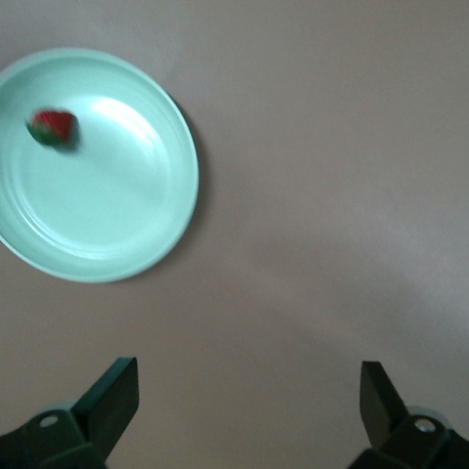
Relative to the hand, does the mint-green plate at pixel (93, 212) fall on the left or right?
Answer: left
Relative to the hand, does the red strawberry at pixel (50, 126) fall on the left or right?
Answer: left
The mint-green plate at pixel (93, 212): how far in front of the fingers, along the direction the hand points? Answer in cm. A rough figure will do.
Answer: 20
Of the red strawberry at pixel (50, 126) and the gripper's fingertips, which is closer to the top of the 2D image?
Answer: the red strawberry at pixel (50, 126)
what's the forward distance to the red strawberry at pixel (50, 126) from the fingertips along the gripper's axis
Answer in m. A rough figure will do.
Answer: 0.16
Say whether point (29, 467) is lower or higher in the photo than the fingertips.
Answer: lower
